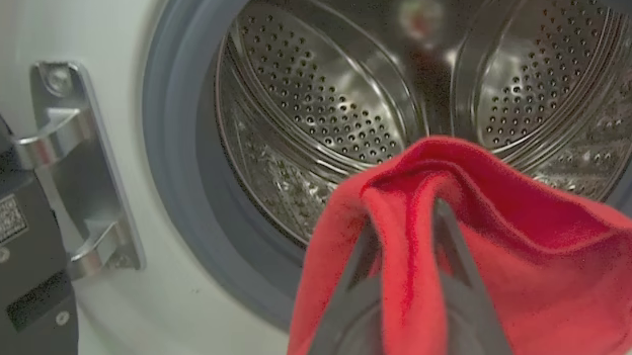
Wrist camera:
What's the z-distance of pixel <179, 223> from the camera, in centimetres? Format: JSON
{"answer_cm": 33.4}
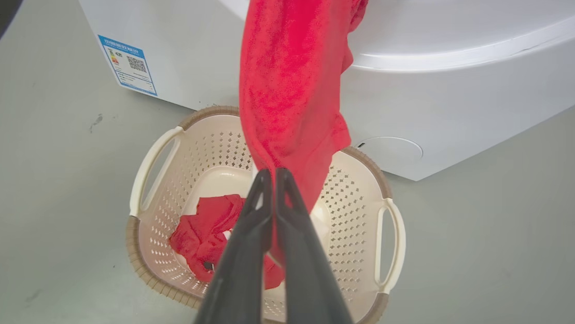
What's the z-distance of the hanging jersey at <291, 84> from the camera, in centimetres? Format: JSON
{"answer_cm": 13.3}
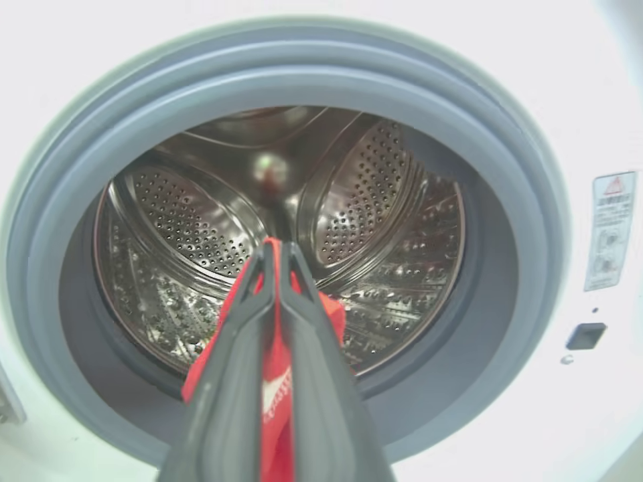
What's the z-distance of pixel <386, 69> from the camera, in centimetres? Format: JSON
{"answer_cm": 14.1}
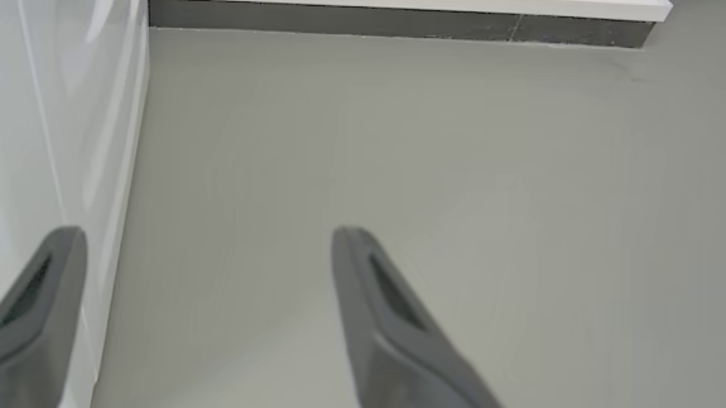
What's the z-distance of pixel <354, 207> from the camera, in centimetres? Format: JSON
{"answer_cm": 66.5}
